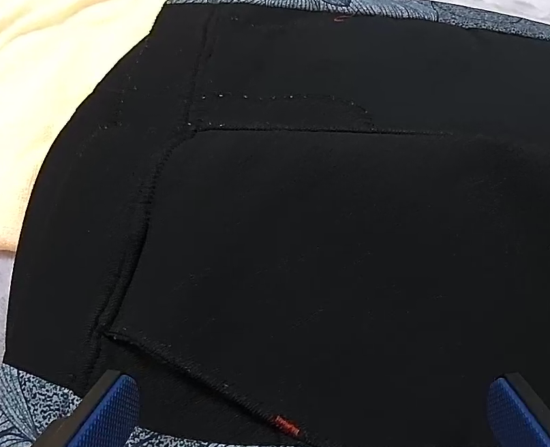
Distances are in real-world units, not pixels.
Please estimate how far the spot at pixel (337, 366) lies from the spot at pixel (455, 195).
0.08 metres.
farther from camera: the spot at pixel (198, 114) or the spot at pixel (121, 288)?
The spot at pixel (198, 114).
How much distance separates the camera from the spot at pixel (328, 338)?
0.14 metres.
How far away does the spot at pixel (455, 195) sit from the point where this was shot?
0.16 metres.
